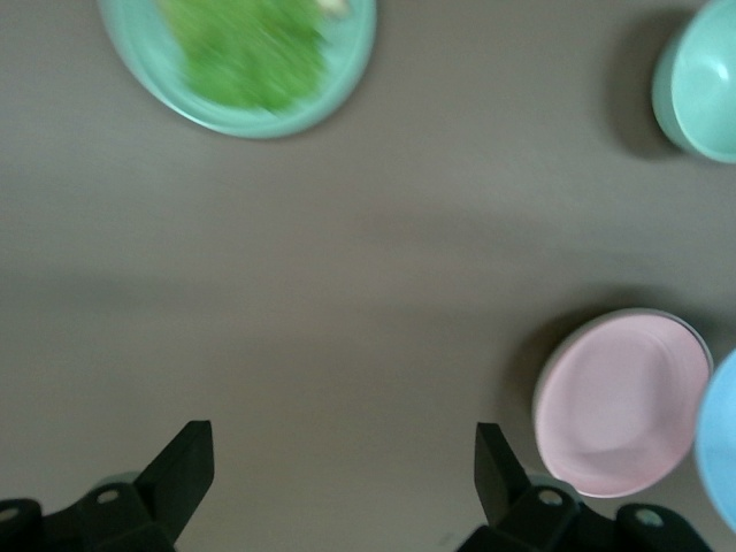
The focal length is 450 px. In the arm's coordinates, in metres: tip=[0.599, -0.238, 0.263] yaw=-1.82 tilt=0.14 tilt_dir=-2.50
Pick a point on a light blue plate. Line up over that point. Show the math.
Light blue plate: pixel (146, 46)
Spot straight below the gripper: (329, 299)
Error right in the image ≈ -0.135 m
Error up in the image ≈ 0.213 m
Image right, in the arm's axes = (cos(yaw), sin(yaw)) = (cos(-1.82), sin(-1.82)) = (-0.247, -0.969)
Image up, in the arm's axes = (-sin(yaw), cos(yaw)) = (0.969, -0.247)
Move = error right · image right + error up · image up = -0.135 · (-0.247, -0.969) + 0.213 · (0.969, -0.247) = (0.240, 0.078) m
Goal = tip + move = (0.599, -0.238) + (0.240, 0.078) = (0.839, -0.160) m
Length of the move = √(0.240² + 0.078²) = 0.252 m
Already lined up (within 0.02 m)? 0.252 ≥ 0.02, so no
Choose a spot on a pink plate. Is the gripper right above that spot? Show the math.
Pink plate: pixel (619, 390)
Spot straight below the gripper: (329, 299)
Error right in the image ≈ 0.289 m
Error up in the image ≈ -0.104 m
Image right, in the arm's axes = (cos(yaw), sin(yaw)) = (cos(-1.82), sin(-1.82)) = (-0.247, -0.969)
Image up, in the arm's axes = (-sin(yaw), cos(yaw)) = (0.969, -0.247)
Move = error right · image right + error up · image up = 0.289 · (-0.247, -0.969) + (-0.104) · (0.969, -0.247) = (-0.172, -0.254) m
Goal = tip + move = (0.599, -0.238) + (-0.172, -0.254) = (0.427, -0.492) m
Length of the move = √((-0.172)² + (-0.254)²) = 0.307 m
Lined up (within 0.02 m)? 0.307 ≥ 0.02, so no
